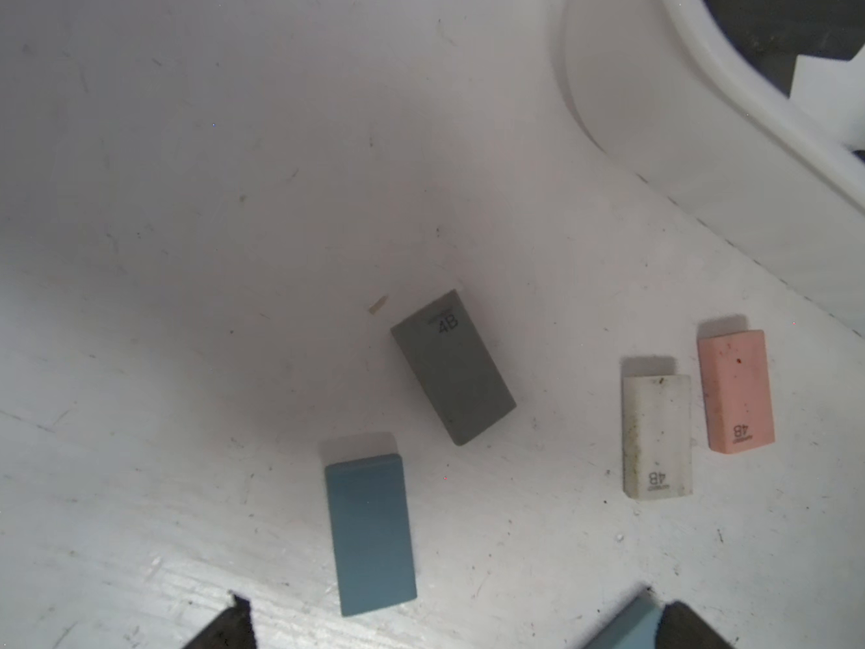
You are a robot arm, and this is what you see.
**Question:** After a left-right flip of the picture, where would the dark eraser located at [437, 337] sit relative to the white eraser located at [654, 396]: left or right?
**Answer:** right

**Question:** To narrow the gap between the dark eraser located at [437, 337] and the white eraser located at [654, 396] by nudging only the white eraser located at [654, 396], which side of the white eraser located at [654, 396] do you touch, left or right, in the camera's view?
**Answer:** right

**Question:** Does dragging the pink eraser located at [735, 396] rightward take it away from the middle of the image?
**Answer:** yes

